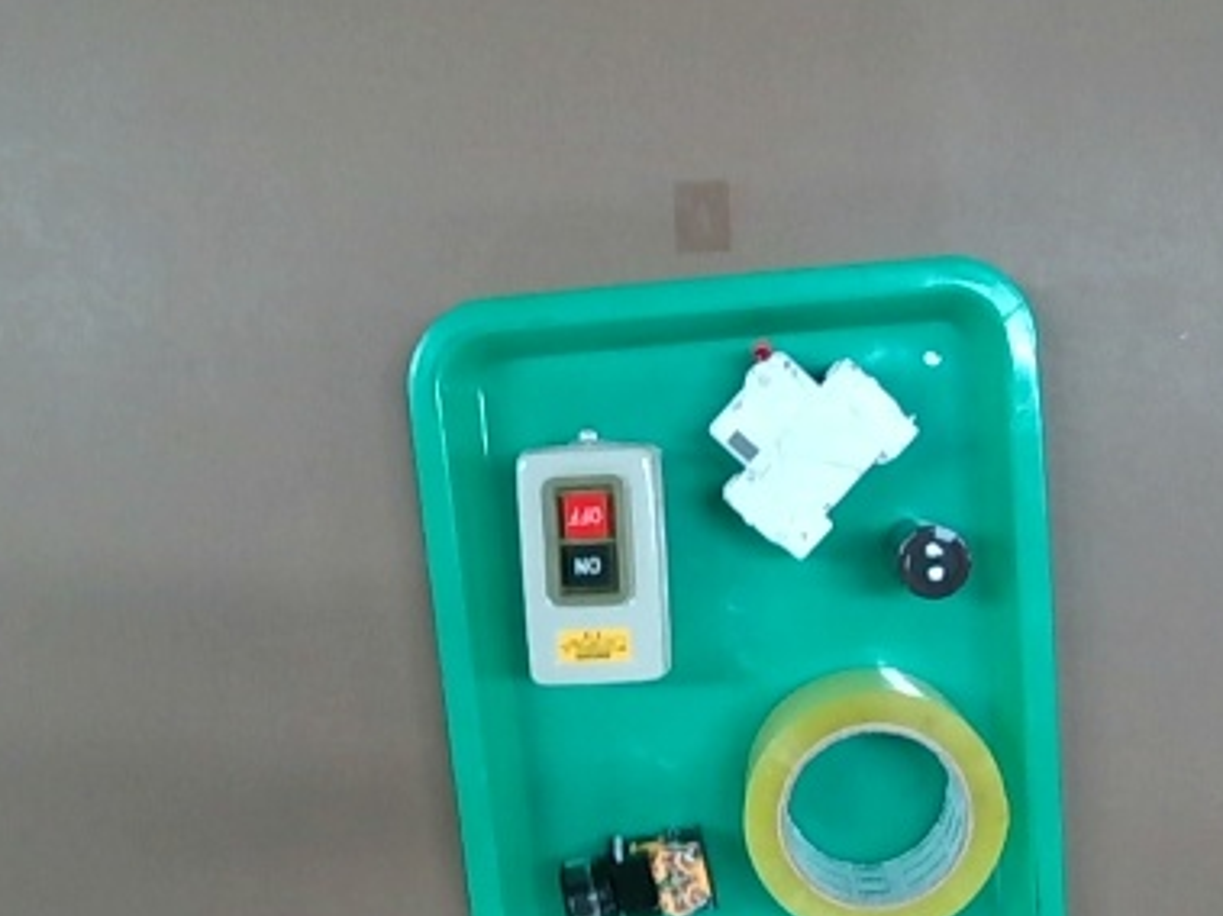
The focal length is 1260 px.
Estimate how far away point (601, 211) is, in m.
0.527
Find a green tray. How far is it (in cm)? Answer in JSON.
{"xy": [559, 769], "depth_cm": 57.2}
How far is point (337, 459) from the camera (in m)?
0.548
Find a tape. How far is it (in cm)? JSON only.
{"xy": [876, 901], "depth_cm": 53.7}
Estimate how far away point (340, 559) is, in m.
0.556
